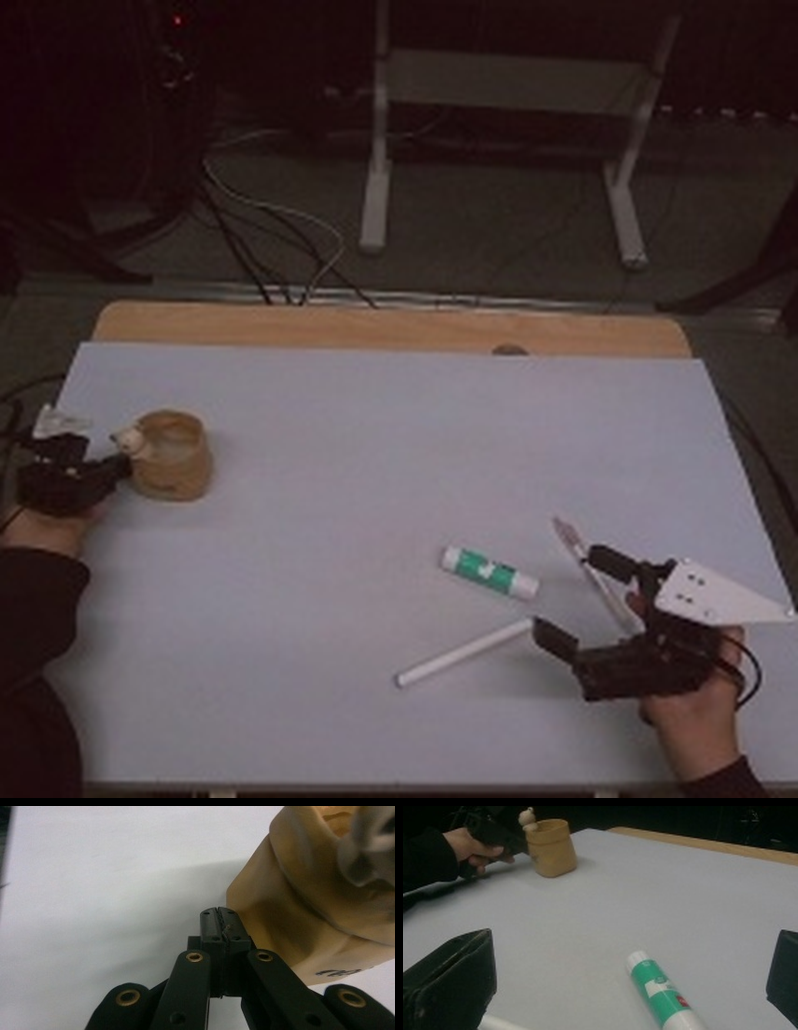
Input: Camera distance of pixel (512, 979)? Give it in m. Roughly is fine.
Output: 0.27 m
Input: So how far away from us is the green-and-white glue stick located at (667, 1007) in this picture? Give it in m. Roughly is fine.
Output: 0.18 m
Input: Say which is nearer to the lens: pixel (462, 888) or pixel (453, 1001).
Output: Pixel (453, 1001)
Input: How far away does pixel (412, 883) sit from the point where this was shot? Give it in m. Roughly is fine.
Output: 0.41 m
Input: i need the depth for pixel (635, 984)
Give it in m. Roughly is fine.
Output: 0.23 m
